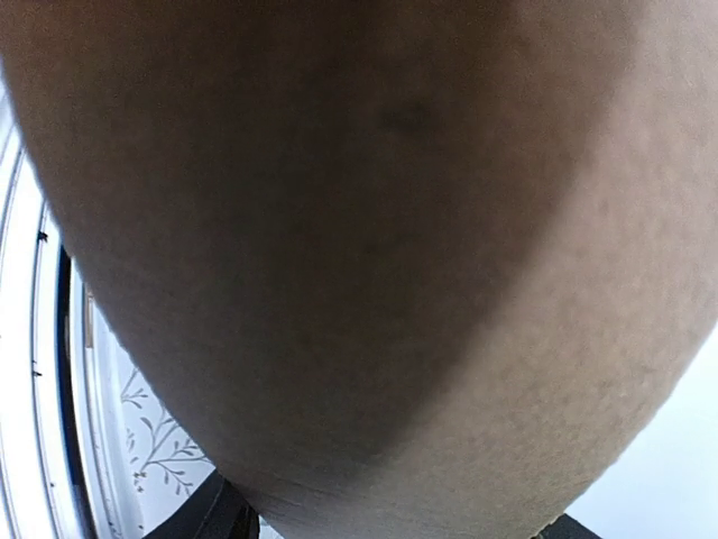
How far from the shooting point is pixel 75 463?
172 millimetres

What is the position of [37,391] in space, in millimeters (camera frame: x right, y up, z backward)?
(-201, -77, -170)

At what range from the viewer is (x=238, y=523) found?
60mm

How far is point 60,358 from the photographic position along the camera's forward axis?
0.190m

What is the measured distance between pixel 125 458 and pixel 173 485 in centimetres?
3.8

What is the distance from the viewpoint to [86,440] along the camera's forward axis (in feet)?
0.599

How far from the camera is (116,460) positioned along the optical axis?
19.1 cm

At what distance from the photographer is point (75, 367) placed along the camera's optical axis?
0.195m

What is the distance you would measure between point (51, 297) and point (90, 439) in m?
0.097

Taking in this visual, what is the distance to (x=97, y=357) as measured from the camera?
20.8 cm

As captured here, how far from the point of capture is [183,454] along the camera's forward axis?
0.737 ft

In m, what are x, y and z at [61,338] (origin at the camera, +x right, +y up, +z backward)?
(-0.196, -0.047, -0.195)

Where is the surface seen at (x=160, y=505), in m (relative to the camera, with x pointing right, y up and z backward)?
(-0.134, -0.160, -0.198)

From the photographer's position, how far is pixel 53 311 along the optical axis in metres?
0.195
